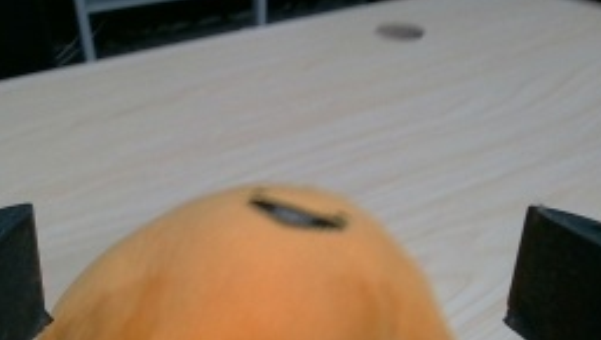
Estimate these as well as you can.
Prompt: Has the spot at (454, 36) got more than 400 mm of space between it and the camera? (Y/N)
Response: Y

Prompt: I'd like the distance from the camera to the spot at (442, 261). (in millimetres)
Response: 279 mm

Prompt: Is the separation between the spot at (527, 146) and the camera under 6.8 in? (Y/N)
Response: N

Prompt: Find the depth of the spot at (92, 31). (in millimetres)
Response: 2039 mm

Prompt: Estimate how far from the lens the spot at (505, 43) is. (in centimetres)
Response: 53 cm

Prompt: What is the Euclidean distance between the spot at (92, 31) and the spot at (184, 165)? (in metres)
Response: 1.96 m

